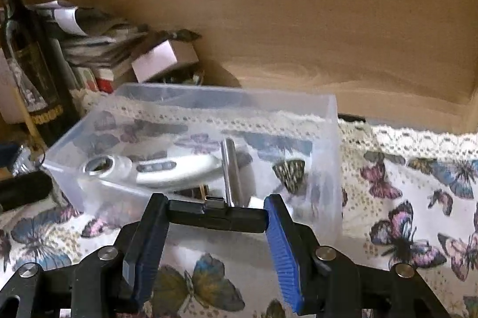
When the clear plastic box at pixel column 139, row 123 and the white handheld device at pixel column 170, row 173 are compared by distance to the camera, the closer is the white handheld device.
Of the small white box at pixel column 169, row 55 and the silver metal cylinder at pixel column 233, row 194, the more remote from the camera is the small white box.
